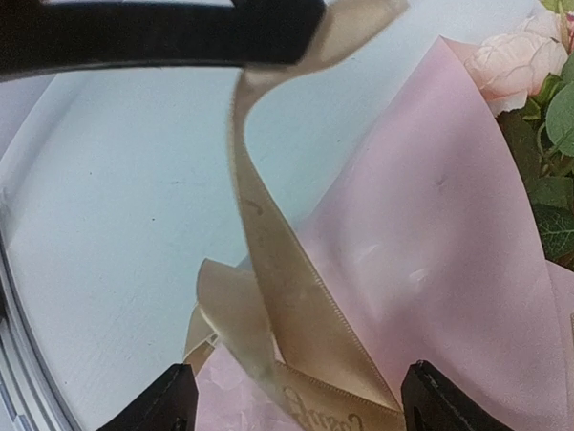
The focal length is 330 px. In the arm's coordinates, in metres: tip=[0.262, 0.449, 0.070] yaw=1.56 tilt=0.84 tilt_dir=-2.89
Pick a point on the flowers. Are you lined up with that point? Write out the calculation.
Flowers: pixel (563, 101)
Spot straight below the gripper: (325, 369)
Error right in the image ≈ 0.118 m
Error up in the image ≈ 0.100 m
Image right, in the arm's axes = (cos(yaw), sin(yaw)) = (cos(1.56), sin(1.56)) = (0.011, 1.000)
Image up, in the arm's axes = (-sin(yaw), cos(yaw)) = (-1.000, 0.011)
Move = error right * image right + error up * image up = 0.118 * (0.011, 1.000) + 0.100 * (-1.000, 0.011) = (-0.099, 0.119) m
New position = tip + move = (0.262, 0.449) + (-0.099, 0.119) = (0.163, 0.568) m
Length of the move = sqrt((-0.099)^2 + 0.119^2) = 0.155 m
Lined up (within 0.02 m)? 0.155 >= 0.02, so no
